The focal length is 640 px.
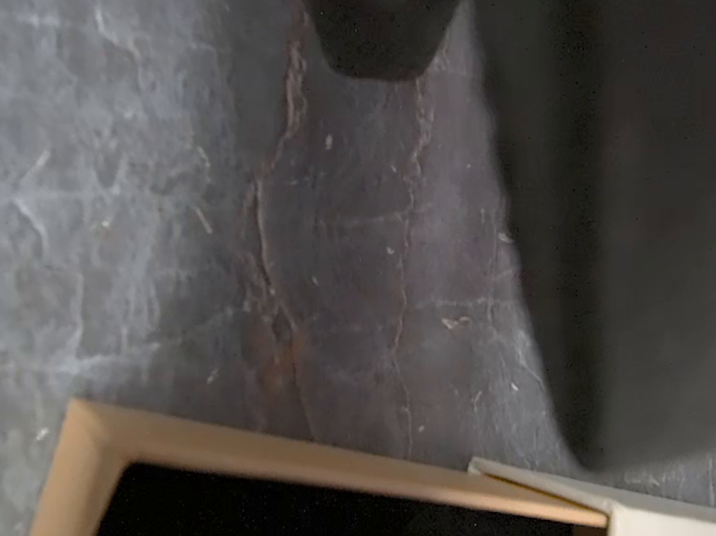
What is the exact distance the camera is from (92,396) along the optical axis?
0.092 metres

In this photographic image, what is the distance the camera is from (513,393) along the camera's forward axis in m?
0.135

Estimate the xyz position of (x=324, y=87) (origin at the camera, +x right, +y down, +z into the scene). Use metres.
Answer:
(-0.005, -0.029, 0.113)

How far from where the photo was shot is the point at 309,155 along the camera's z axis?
4.36 inches

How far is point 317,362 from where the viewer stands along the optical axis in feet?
0.362

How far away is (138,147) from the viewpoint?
9.6cm

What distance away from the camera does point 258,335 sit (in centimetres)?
10.5

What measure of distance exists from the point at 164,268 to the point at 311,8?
49 mm

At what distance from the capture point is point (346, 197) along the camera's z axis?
0.114 m

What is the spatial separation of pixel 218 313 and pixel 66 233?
24mm

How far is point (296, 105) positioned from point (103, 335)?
0.046 m

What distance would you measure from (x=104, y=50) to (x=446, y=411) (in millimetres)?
82

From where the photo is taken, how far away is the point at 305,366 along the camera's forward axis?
0.109 m

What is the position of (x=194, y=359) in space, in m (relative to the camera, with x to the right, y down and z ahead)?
(-0.024, 0.013, 0.100)

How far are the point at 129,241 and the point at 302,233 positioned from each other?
2.8 cm

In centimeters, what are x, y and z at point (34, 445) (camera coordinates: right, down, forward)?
(-4.2, 2.2, 8.8)

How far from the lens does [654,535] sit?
110 millimetres

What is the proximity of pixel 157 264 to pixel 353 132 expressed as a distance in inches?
1.59
